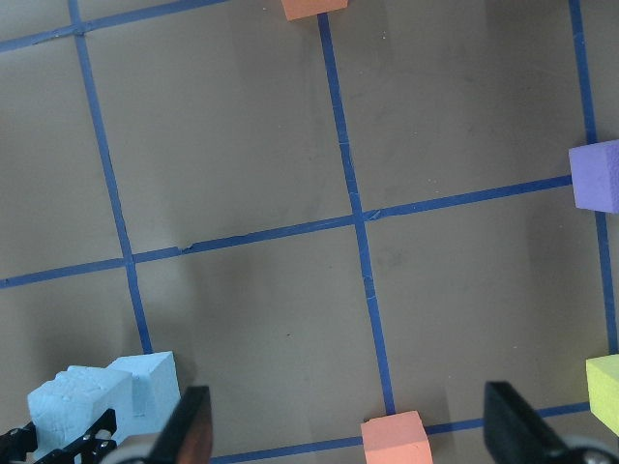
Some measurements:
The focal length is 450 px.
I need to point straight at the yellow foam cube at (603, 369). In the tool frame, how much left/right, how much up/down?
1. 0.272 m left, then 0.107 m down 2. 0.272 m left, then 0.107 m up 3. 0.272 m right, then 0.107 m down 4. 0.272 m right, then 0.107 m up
3
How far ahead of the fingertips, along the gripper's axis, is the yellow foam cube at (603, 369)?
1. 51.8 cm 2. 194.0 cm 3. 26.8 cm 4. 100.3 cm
3
